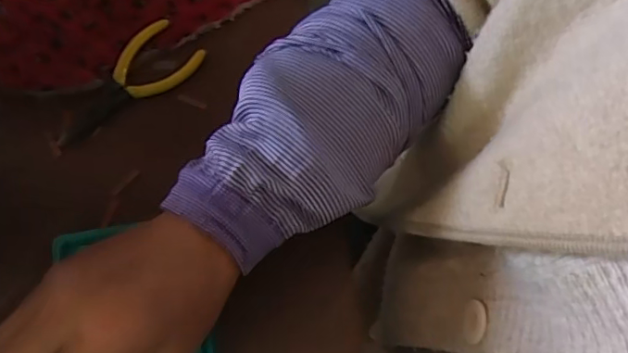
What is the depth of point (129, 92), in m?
0.386
